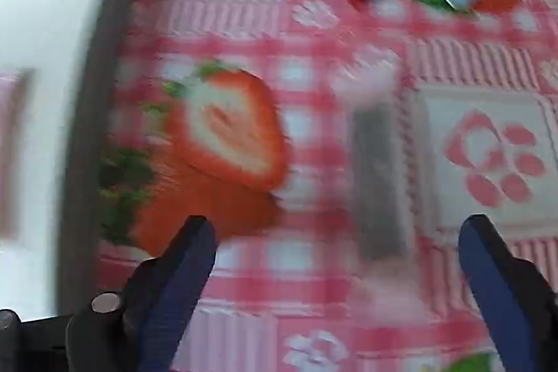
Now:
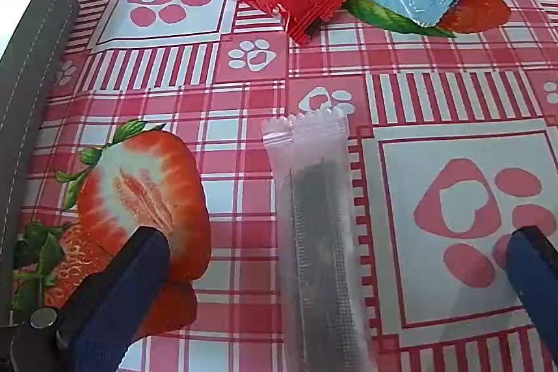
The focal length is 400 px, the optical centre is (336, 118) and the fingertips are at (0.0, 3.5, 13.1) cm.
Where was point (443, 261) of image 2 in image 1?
[465, 185]
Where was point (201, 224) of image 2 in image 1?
[279, 147]
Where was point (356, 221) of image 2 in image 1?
[402, 150]
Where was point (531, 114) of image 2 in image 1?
[531, 86]
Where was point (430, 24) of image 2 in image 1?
[458, 4]
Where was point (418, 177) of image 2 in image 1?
[447, 122]
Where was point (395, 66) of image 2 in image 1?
[430, 35]
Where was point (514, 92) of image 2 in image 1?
[519, 66]
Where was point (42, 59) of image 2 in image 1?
[123, 3]
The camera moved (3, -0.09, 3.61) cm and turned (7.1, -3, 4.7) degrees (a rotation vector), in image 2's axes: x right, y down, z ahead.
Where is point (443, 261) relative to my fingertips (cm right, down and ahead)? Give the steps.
In image 1: (465, 185)
Lens distortion: noticeable, but triangulation still works here
Without the rotation = (465, 185) rotated by (-7.1, 3, -4.7) degrees = (500, 227)
Parallax in x = 500 - 443 = 57 px
Pixels from centre = 500 - 336 = 164 px
Depth = (focal length · move right - pixels from centre · move ahead) / parallax = (400 · 3 - 164 · 3.61) / 57 = (1200 - 592.04) / 57 = 607.96 / 57 = 10.7 cm
Right of the camera ≈ 3.1 cm
Down from the camera ≈ 4.1 cm
Offset = (right, down, depth) - fingertips = (3.1, 4.1, 10.7) - (0.0, 3.5, 13.1) = (3.1, 0.6, -2.4) cm
Between the fingers? maybe
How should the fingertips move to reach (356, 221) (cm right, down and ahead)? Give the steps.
In image 1: (402, 150)
Lens distortion: small
Without the rotation = (402, 150) rotated by (-7.1, 3, -4.7) degrees = (430, 195)
Parallax in x = 430 - 356 = 74 px
Pixels from centre = 430 - 336 = 94 px
Depth = (focal length · move right - pixels from centre · move ahead) / parallax = (400 · 3 - 94 · 3.61) / 74 = (1200 - 339.34) / 74 = 860.66 / 74 = 11.6 cm
Right of the camera = (x - centre x) · depth / focal length = (356 - 336) · 11.6 / 400 = 0.6 cm
Down from the camera = (y - centre y) · depth / focal length = (221 - 118) · 11.6 / 400 = 3.0 cm
Offset = (right, down, depth) - fingertips = (0.6, 3.0, 11.6) - (0.0, 3.5, 13.1) = (0.6, -0.5, -1.5) cm
Between the fingers? yes
